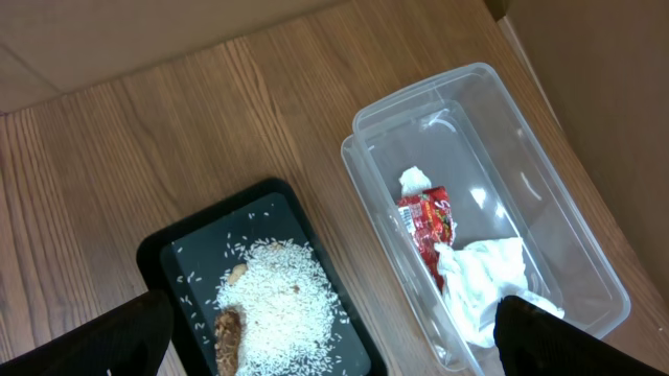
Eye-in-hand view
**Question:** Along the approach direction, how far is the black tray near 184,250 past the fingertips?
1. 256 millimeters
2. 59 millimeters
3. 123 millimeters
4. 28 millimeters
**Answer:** 1.

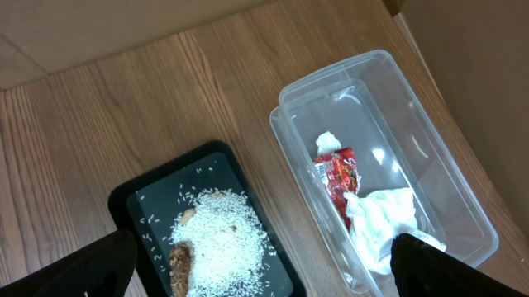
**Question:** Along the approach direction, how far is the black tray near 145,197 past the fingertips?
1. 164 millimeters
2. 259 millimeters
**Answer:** 2.

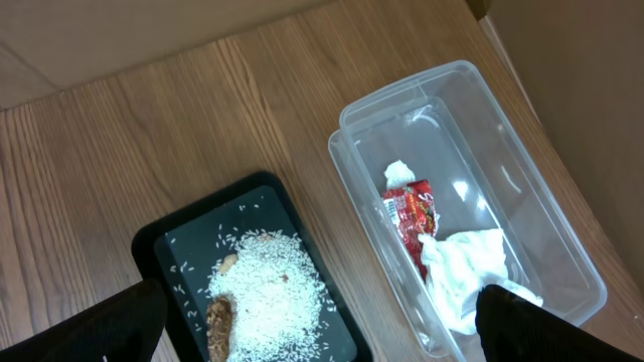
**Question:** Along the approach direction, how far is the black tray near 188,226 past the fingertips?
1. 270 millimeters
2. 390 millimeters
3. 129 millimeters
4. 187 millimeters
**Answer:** 1.

